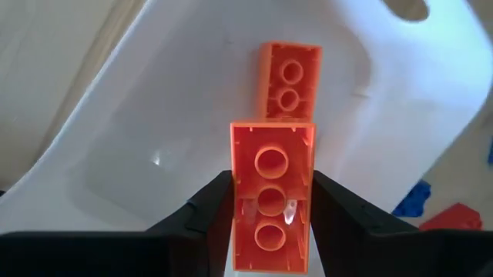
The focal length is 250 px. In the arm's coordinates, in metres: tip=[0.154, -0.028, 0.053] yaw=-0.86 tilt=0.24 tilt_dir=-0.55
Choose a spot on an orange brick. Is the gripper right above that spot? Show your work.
Orange brick: pixel (271, 192)
Where the gripper would land: (271, 184)
Gap right in the image ≈ -0.004 m
Gap up in the image ≈ 0.002 m
Image right, in the arm's axes = (cos(yaw), sin(yaw)) = (cos(-0.86), sin(-0.86)) = (0.652, -0.758)
Image up, in the arm's axes = (-sin(yaw), cos(yaw)) = (0.758, 0.652)
Move = gap right × image right + gap up × image up = -0.004 × (0.652, -0.758) + 0.002 × (0.758, 0.652) = (-0.001, 0.004) m
New position = tip + move = (0.154, -0.028) + (-0.001, 0.004) = (0.153, -0.024) m
Length of the move = √((-0.001)² + 0.004²) = 0.004 m
Lined up (within 0.02 m)? 0.004 < 0.02, so yes
